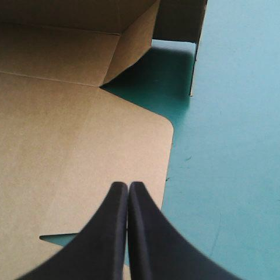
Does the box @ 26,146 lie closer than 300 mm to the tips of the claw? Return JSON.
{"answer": true}

